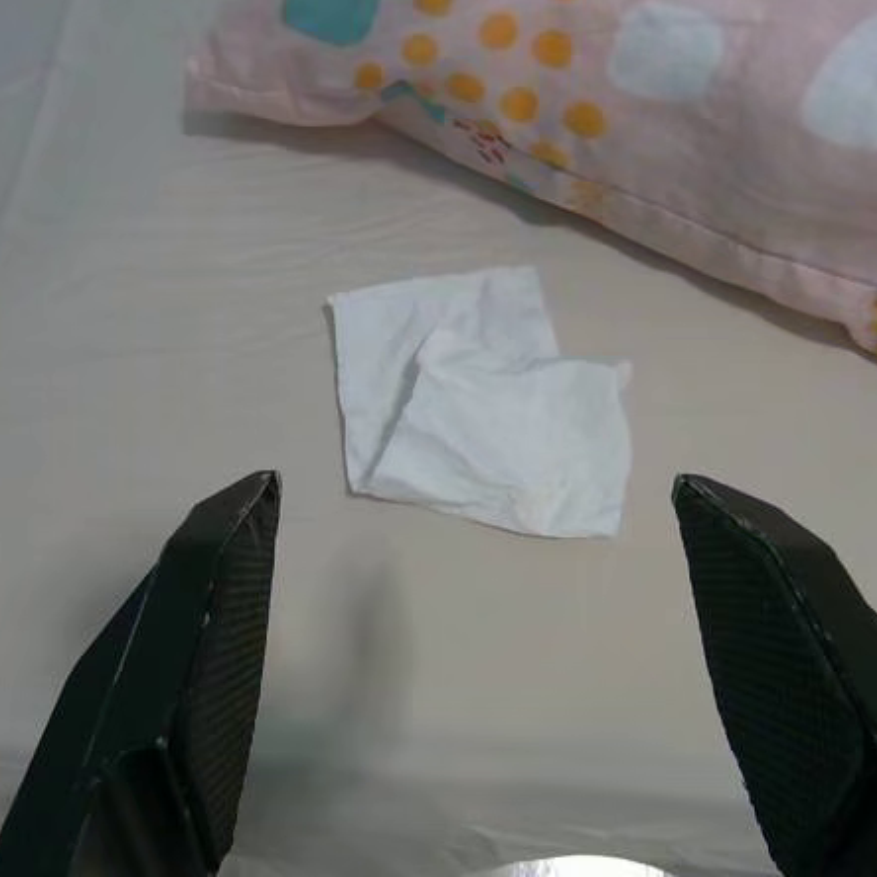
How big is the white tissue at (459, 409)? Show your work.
Actual size: about 11.4 cm
Edges: (345, 418), (619, 397)
Size in pixels = sqrt((619 - 345)^2 + (418 - 397)^2) = 275 px
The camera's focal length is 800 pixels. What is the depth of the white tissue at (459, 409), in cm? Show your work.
Depth = focal length * actual size / size in pixels = 800 * 11.4 / 275 = 33.2 cm
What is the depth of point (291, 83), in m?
0.373
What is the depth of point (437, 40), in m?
0.324
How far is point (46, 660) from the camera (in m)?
0.317
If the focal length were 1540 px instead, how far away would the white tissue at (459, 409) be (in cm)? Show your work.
Depth = focal length * actual size / size in pixels = 1540 * 11.4 / 275 = 63.8 cm
